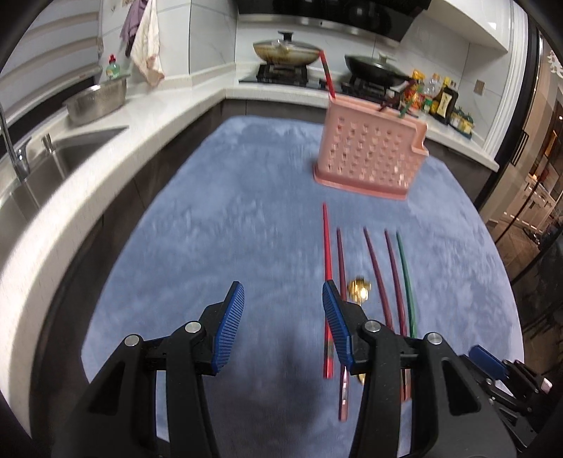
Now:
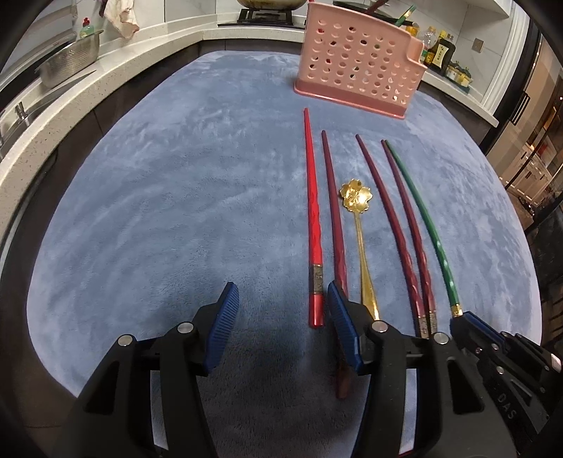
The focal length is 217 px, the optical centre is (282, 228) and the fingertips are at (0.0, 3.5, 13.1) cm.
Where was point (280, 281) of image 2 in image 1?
[306, 352]
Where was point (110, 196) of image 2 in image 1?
[171, 279]
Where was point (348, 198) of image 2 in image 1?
[353, 293]
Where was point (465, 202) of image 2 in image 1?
[450, 275]
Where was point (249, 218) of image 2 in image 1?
[285, 307]
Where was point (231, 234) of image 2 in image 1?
[273, 320]
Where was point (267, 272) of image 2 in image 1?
[297, 346]
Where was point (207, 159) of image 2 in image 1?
[250, 256]
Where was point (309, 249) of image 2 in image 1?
[325, 325]
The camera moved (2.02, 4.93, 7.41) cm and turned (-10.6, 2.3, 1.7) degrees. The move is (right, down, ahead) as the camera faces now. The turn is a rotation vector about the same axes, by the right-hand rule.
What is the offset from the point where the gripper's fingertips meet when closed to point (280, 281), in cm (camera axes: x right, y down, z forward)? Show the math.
Match in image 1: (306, 352)
Lens distortion: too large to triangulate
Depth ≈ 13.3 cm
Right of the camera = (x - centre x) * depth / focal length = (280 - 282) * 13.3 / 217 = -0.1 cm
Down from the camera = (y - centre y) * depth / focal length = (281 - 228) * 13.3 / 217 = 3.2 cm
Offset = (right, down, depth) - fingertips = (-0.1, 3.2, 13.3) - (0.0, 3.5, 13.1) = (-0.1, -0.3, 0.2) cm
Would the fingertips close on that exact spot? yes
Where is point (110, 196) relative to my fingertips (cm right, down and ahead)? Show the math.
Match in image 1: (171, 279)
Lens distortion: too large to triangulate
Depth ≈ 15.0 cm
Right of the camera ≈ -15.7 cm
Down from the camera ≈ -2.9 cm
Offset = (right, down, depth) - fingertips = (-15.7, -2.9, 15.0) - (0.0, 3.5, 13.1) = (-15.7, -6.4, 1.9) cm
Would the fingertips close on that exact spot? no
